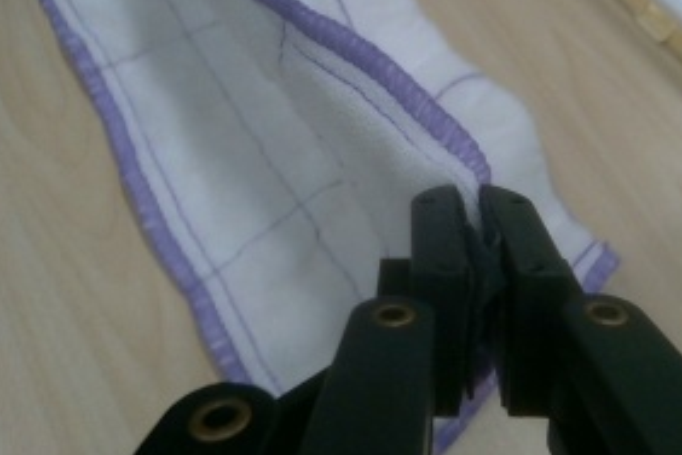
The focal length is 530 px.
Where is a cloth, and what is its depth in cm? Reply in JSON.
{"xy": [223, 47], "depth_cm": 20.0}
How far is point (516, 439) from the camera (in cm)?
15.2
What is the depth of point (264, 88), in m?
0.191
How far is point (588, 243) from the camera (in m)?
0.186
